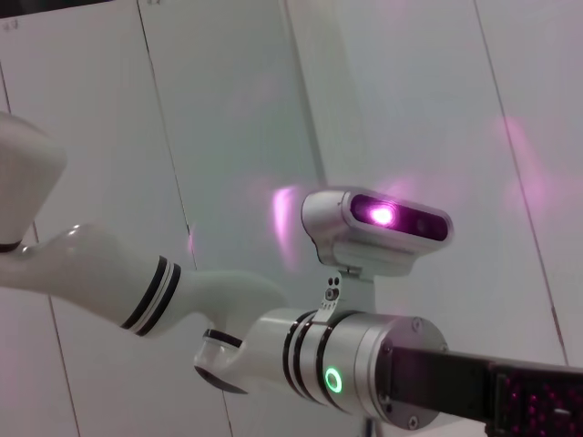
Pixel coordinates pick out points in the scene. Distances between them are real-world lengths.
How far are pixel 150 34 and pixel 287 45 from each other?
1.084 ft

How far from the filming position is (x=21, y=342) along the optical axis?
3.922 ft

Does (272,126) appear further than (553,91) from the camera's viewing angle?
Yes

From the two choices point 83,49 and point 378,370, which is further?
point 83,49

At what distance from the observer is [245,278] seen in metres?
0.444

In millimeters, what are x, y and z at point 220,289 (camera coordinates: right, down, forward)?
(-60, 55, 432)

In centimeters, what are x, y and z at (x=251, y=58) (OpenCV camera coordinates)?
(-11.2, -39.4, 134.7)

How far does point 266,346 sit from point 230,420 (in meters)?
0.894

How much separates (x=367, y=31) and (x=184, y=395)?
32.61 inches

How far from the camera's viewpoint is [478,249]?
712 millimetres

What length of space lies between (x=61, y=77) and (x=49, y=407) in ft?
2.446

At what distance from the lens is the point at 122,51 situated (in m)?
1.331

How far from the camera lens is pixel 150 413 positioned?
1.190 meters

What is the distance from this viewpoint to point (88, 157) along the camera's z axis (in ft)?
4.226

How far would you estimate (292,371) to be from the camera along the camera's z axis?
0.361m

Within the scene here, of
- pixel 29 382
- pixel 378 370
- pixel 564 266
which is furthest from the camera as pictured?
pixel 29 382

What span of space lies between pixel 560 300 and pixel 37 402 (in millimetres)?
1071

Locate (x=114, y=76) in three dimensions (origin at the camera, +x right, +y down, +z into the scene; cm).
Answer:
(-43.5, -34.3, 132.0)

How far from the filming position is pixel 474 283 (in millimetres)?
739

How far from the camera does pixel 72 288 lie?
38.8 centimetres

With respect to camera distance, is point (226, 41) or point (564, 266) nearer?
point (564, 266)

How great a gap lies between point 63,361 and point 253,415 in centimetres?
42.5

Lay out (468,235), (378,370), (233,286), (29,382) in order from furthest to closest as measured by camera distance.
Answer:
(29,382) → (468,235) → (233,286) → (378,370)
